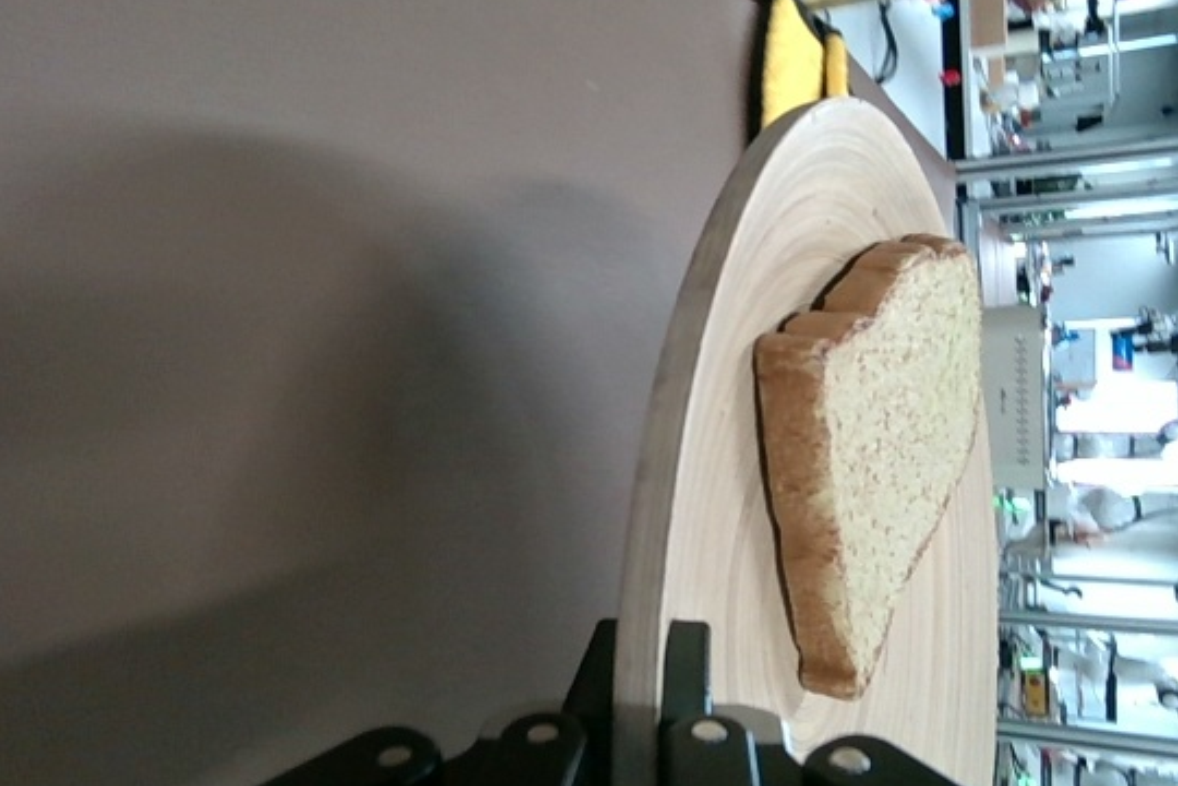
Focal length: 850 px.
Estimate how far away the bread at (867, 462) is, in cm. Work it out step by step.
True size ≈ 13.2 cm
Edge pixels: (867, 249), (867, 688)
Size in pixels = 688 - 249 = 439 px
Depth = focal length * true size / size in pixels = 850 * 13.2 / 439 = 25.6 cm
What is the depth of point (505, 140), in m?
0.306
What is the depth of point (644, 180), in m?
0.411
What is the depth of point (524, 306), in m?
0.315
